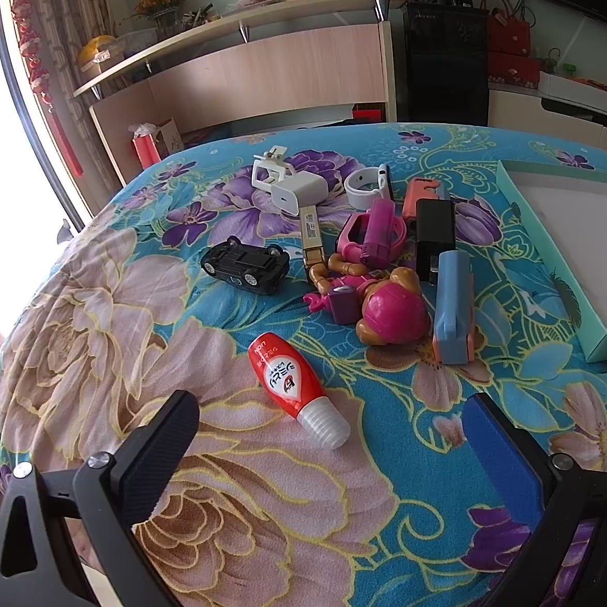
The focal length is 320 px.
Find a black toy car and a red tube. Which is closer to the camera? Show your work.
Black toy car: pixel (258, 270), depth ≈ 21.4 cm
Red tube: pixel (286, 377), depth ≈ 16.0 cm
Comparison: 16.0 < 21.4
Closer: red tube
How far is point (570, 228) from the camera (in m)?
0.235
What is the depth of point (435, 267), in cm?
20.5
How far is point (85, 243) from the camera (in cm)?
30.4
